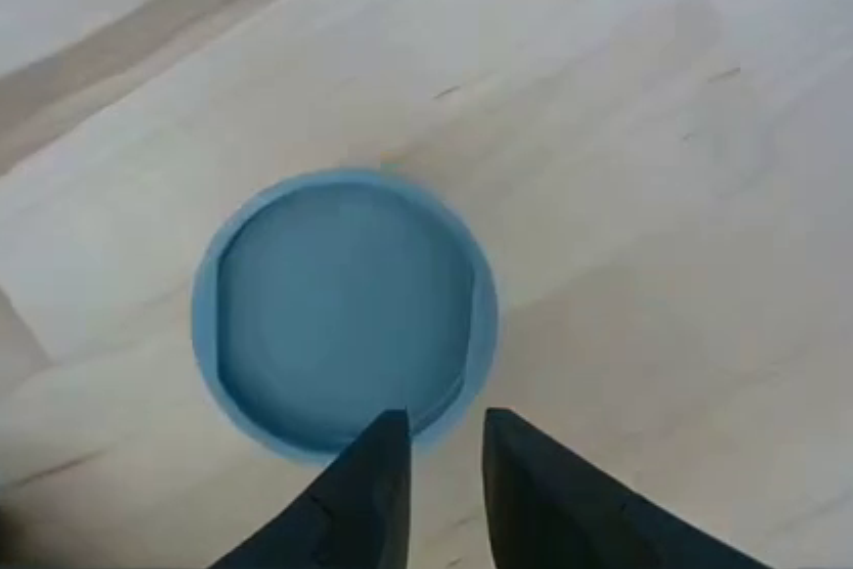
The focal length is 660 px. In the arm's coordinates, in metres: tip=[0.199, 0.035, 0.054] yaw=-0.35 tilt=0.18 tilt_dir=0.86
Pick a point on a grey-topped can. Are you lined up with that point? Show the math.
Grey-topped can: pixel (344, 316)
Where the gripper would land: (412, 373)
Offset right in the image ~ -0.015 m
Offset up in the image ~ 0.014 m
Image right, in the arm's axes = (cos(yaw), sin(yaw)) = (cos(-0.35), sin(-0.35)) = (0.939, -0.343)
Image up, in the arm's axes = (-sin(yaw), cos(yaw)) = (0.343, 0.939)
Move = offset right * image right + offset up * image up = -0.015 * (0.939, -0.343) + 0.014 * (0.343, 0.939) = (-0.009, 0.018) m
New position = tip + move = (0.199, 0.035) + (-0.009, 0.018) = (0.190, 0.053) m
Length of the move = sqrt((-0.009)**2 + 0.018**2) = 0.02012 m
Lined up (within 0.02 m)? 0.02012 >= 0.02, so no
